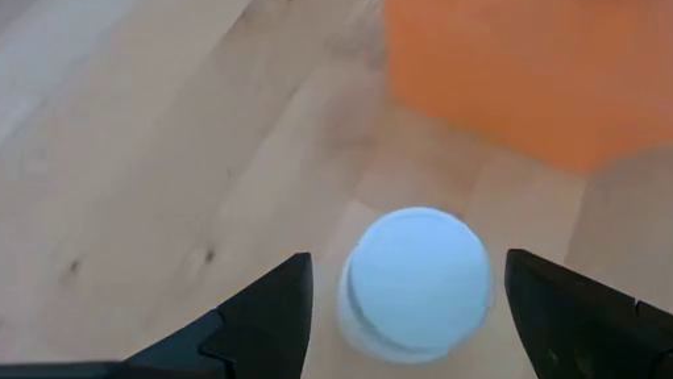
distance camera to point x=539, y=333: 86 mm
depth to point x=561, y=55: 214 mm
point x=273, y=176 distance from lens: 187 mm
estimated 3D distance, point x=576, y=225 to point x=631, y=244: 26 mm
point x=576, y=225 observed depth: 181 mm
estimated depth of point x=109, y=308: 167 mm
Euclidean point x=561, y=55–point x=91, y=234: 236 mm
